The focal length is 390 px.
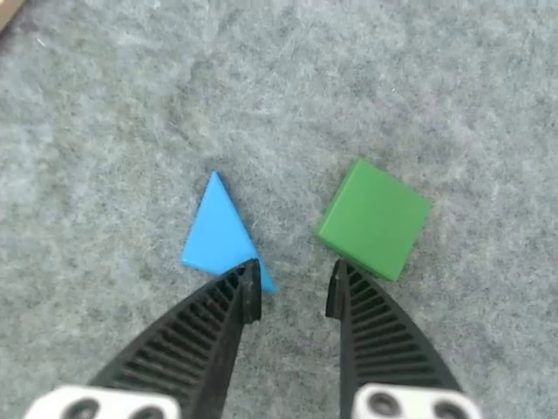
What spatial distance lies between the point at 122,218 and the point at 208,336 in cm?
6.1

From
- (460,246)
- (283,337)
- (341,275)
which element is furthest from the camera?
(460,246)

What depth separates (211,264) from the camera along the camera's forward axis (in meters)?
0.136

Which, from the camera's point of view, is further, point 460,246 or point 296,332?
point 460,246

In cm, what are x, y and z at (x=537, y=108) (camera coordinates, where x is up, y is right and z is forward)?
(4.9, 12.1, 19.0)

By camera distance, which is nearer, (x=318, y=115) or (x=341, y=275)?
(x=341, y=275)

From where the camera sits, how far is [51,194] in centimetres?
13.3

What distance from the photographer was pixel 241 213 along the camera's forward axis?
148 millimetres

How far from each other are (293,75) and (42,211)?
0.105 metres

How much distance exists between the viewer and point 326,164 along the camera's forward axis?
0.159 m

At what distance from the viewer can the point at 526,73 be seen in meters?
0.192

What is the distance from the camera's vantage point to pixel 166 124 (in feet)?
0.478

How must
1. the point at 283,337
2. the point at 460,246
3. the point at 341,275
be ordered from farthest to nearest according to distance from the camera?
1. the point at 460,246
2. the point at 283,337
3. the point at 341,275

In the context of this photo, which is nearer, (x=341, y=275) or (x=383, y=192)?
(x=341, y=275)

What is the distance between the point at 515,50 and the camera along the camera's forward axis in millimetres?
192

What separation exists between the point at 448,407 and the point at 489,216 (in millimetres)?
121

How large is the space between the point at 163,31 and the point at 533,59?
17.4 centimetres

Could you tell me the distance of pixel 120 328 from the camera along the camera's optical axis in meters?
0.133

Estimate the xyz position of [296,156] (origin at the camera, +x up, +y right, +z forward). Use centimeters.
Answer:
(2.1, 0.4, 15.7)

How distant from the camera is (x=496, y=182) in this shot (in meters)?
0.178

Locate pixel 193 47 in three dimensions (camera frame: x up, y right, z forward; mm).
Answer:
(63, -36, 152)

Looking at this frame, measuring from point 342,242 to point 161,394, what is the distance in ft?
0.281

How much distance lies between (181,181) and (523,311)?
155mm
